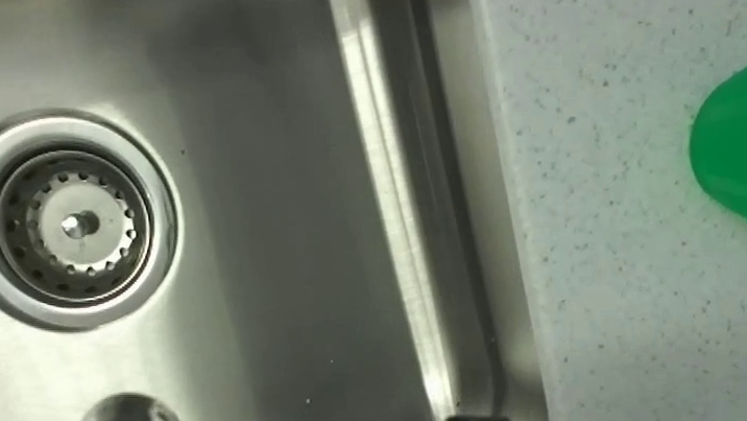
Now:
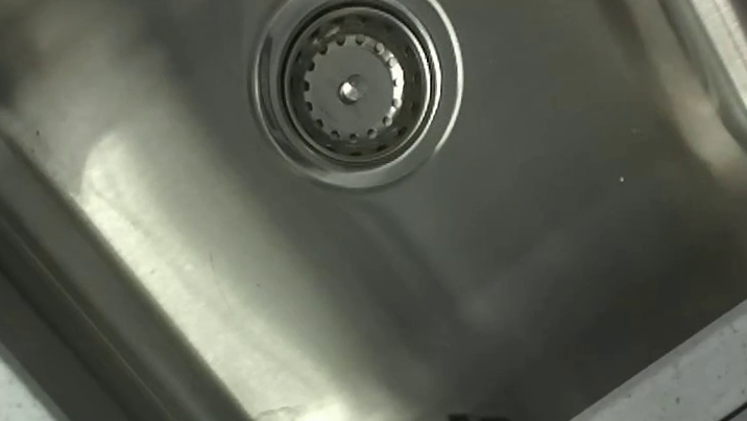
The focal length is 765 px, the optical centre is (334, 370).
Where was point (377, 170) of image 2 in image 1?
[76, 311]
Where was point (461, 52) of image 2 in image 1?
[185, 235]
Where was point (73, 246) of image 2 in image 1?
out of view
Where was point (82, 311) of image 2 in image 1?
out of view
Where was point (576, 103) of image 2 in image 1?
[285, 314]
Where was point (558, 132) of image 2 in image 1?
[262, 333]
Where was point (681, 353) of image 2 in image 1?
out of view
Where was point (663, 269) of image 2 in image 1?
out of view
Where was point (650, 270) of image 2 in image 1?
out of view
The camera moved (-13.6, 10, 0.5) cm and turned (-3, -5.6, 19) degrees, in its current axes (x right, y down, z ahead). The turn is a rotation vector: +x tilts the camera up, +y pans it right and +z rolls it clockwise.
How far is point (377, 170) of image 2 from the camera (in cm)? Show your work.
In image 1: (76, 311)
Lens distortion: small
Corrected for the turn = (76, 311) rotated by (3, 5.6, -19) degrees = (144, 347)
Parallax in x = 144 − 377 = -233 px
Pixels from centre = 144 − 334 = -190 px
Depth = (focal length × move right − pixels from centre × move ahead) / parallax = (765 × (-13.6) − (-190) × 0.5) / (-233) = (-10404 − (-95)) / (-233) = -10309 / (-233) = 44.2 cm
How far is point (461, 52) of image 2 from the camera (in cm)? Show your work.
In image 1: (185, 235)
Lens distortion: small
Corrected for the turn = (185, 235) rotated by (3, 5.6, -19) degrees = (217, 240)
Parallax in x = 217 − 461 = -244 px
Pixels from centre = 217 − 334 = -117 px
Depth = (focal length × move right − pixels from centre × move ahead) / parallax = (765 × (-13.6) − (-117) × 0.5) / (-244) = (-10404 − (-58.5)) / (-244) = -10345.5 / (-244) = 42.4 cm
